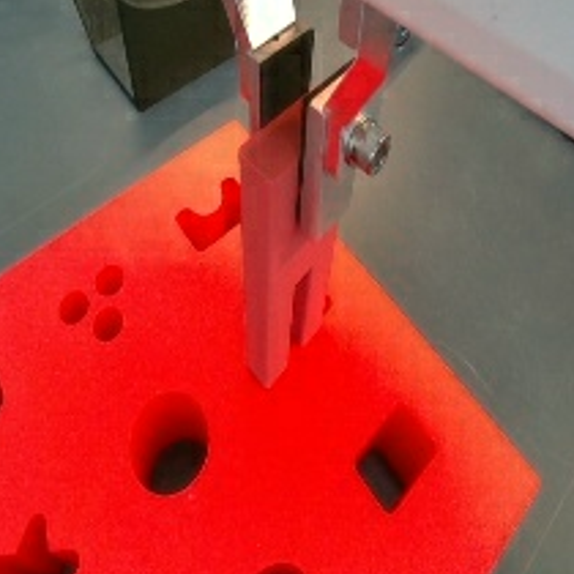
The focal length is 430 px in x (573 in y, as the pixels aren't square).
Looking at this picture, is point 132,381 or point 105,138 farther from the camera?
point 105,138

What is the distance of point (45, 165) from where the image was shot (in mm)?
319

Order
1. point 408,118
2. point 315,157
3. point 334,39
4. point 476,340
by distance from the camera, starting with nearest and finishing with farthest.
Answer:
point 315,157
point 476,340
point 408,118
point 334,39

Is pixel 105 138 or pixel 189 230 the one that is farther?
pixel 105 138

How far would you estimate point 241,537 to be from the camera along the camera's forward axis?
17.6cm

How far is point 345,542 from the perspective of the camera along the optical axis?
178 millimetres

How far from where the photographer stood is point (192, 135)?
0.346m

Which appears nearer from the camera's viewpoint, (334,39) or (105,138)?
(105,138)

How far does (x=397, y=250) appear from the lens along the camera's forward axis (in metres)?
0.312

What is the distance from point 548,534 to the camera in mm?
236

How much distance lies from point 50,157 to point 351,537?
0.298 m

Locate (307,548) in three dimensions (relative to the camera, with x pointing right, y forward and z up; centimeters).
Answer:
(0.8, 17.6, -8.0)

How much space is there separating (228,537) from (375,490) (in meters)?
0.095

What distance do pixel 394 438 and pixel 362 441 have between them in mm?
36

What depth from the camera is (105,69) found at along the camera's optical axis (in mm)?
373

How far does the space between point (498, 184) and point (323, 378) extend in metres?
0.229

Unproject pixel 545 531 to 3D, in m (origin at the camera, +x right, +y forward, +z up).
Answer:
(0.139, 0.236, -0.099)

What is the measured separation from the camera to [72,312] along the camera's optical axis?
0.719ft

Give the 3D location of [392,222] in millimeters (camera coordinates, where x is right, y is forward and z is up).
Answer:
(78, 322, 36)

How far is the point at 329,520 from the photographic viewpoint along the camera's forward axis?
181mm

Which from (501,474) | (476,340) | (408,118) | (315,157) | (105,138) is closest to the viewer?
(315,157)

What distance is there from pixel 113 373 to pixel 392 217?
0.215 meters
